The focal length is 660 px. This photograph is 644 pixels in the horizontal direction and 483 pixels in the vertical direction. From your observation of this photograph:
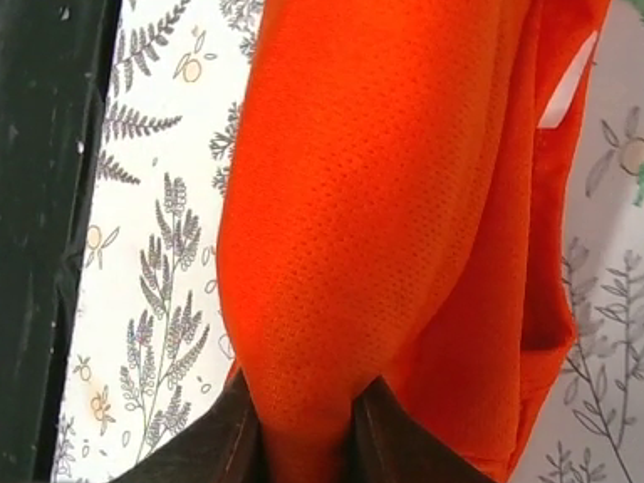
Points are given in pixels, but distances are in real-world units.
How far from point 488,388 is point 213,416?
67mm

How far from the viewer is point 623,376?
0.512ft

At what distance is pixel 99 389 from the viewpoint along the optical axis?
24.5cm

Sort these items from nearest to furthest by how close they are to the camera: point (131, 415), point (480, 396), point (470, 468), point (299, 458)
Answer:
point (470, 468) < point (299, 458) < point (480, 396) < point (131, 415)

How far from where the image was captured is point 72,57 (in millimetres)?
255

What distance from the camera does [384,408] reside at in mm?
108

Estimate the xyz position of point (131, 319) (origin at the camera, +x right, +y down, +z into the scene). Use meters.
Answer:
(-0.069, 0.028, 0.236)

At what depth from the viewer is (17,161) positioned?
271 mm

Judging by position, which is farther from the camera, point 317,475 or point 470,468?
point 317,475

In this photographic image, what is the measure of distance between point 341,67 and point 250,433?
0.059 metres

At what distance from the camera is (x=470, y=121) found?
0.112 meters

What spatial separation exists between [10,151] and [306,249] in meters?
0.214

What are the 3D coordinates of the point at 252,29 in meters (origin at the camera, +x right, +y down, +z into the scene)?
(-0.022, -0.066, 0.211)

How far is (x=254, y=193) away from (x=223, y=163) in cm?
11.1

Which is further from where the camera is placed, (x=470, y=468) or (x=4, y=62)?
(x=4, y=62)

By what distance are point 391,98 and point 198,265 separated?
131mm

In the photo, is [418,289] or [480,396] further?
[480,396]

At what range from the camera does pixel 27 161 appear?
26.8 centimetres

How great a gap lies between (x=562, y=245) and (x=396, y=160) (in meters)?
0.076

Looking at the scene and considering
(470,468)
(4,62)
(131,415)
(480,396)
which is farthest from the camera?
(4,62)

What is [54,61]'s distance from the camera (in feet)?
0.852

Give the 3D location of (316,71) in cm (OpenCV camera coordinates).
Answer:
(-0.1, -2.7, 10.7)

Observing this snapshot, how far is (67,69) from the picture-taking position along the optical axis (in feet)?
0.841
